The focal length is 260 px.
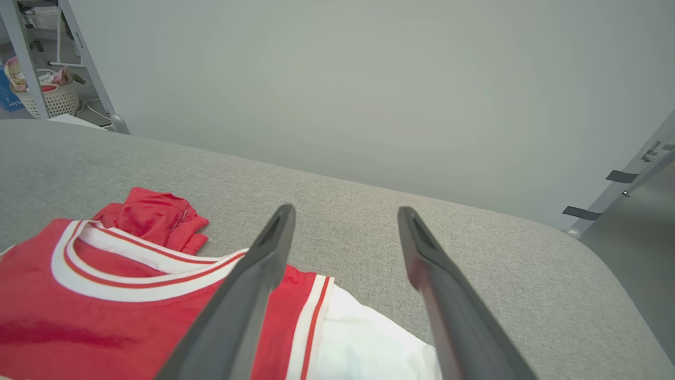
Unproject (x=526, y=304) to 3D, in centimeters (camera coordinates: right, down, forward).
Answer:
(18.2, 11.1, 24.3)

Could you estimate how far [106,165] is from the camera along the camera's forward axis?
34.4 cm

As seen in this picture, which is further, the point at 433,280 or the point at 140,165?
the point at 140,165

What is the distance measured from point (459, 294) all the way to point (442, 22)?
43.0 cm

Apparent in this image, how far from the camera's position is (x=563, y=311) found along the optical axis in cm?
24.3

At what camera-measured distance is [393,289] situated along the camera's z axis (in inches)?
9.37

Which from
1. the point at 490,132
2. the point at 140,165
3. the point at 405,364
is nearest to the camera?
the point at 405,364

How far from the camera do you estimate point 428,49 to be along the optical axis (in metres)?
0.40

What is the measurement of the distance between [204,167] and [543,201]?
609 millimetres

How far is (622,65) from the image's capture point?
337 mm

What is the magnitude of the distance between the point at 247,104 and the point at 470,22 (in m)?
0.44

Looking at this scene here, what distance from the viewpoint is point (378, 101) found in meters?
0.48

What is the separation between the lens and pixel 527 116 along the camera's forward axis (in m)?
0.42

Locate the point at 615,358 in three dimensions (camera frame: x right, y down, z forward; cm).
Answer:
(24.8, 15.1, 21.3)

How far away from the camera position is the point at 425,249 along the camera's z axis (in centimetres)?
8.2

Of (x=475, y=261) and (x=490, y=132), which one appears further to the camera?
(x=490, y=132)

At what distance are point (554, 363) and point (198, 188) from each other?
1.311 feet

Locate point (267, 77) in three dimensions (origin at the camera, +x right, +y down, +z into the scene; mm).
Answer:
(-138, -221, 514)

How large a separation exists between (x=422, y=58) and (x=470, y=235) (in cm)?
28.5

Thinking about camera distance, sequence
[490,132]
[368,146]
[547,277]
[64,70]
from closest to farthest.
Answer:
[547,277] → [490,132] → [368,146] → [64,70]

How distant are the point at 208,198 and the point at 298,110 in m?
0.30

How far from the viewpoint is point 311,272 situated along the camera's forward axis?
0.784 ft

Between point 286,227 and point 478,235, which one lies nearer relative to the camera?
point 286,227
